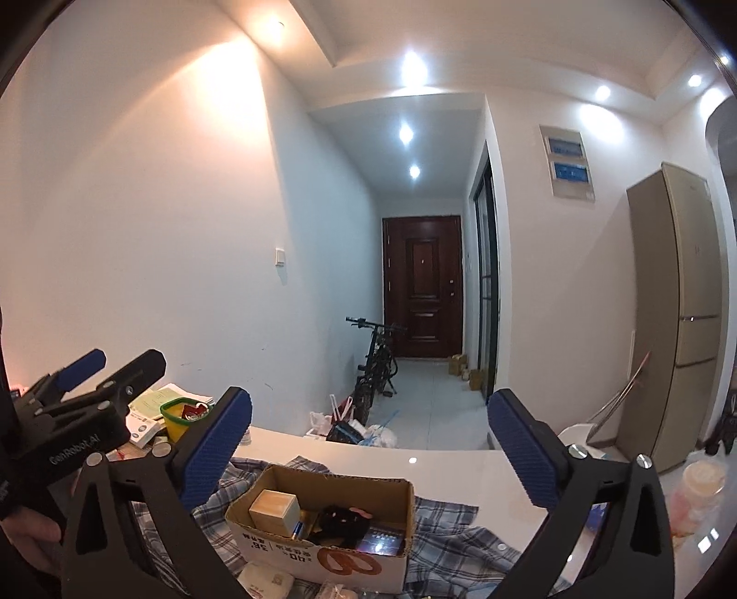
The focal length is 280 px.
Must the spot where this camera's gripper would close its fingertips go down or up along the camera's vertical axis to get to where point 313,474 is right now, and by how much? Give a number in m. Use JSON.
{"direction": "down", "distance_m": 0.196}

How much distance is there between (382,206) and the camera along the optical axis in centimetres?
418.6

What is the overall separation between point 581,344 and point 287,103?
233.3cm

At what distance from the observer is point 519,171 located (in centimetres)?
136.1

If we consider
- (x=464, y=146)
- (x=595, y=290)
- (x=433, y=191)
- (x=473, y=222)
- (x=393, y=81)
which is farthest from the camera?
(x=433, y=191)

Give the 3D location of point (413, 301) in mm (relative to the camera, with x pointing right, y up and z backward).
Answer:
(698, 100, -4223)

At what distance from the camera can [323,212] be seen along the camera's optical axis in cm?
207.7

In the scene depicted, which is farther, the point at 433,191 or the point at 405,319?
the point at 405,319

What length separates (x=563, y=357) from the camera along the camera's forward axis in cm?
135.8

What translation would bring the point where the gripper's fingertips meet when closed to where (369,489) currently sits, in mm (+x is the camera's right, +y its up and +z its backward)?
(2, -207, -197)

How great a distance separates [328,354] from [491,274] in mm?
1630

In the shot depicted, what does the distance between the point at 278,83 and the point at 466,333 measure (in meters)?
3.68

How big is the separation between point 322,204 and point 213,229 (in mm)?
1188

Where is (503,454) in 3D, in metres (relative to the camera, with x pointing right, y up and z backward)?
(0.295, -0.319, -0.505)

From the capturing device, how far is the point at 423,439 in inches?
75.98

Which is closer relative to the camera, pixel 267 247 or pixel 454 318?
pixel 267 247

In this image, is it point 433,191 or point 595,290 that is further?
point 433,191

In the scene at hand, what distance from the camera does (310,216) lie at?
72.83 inches

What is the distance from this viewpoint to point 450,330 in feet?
13.49

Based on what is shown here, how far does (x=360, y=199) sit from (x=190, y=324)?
2571mm

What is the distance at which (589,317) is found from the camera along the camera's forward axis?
1.30 m

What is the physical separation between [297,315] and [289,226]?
0.54m

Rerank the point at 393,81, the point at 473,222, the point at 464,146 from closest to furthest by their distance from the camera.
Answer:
the point at 393,81 → the point at 464,146 → the point at 473,222

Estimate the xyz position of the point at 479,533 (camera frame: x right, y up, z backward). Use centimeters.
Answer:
(15.5, -31.2, -27.5)

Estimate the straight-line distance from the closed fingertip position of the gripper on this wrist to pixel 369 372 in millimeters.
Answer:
2246

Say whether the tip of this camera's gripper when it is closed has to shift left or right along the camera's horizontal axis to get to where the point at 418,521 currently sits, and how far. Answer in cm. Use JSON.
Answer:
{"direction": "right", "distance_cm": 7.7}

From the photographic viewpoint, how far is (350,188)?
2719 millimetres
